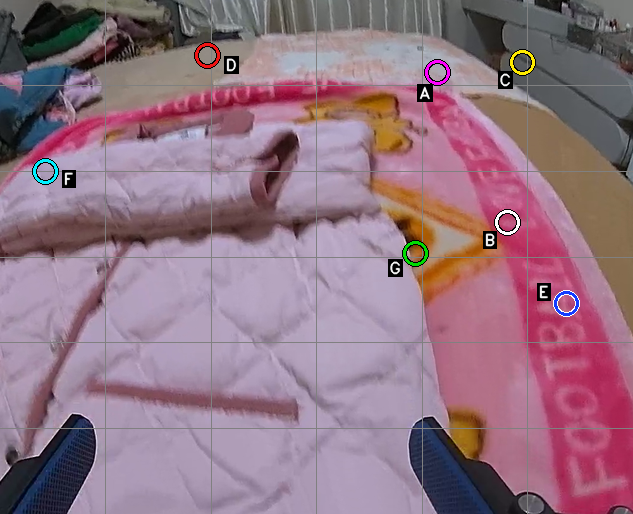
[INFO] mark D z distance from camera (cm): 131.2
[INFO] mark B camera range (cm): 39.2
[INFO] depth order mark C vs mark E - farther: mark C
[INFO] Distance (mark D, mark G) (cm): 132.8
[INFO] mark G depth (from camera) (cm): 35.3
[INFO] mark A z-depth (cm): 91.0
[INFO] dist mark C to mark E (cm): 200.9
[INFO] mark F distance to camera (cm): 43.0
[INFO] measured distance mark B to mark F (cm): 58.3
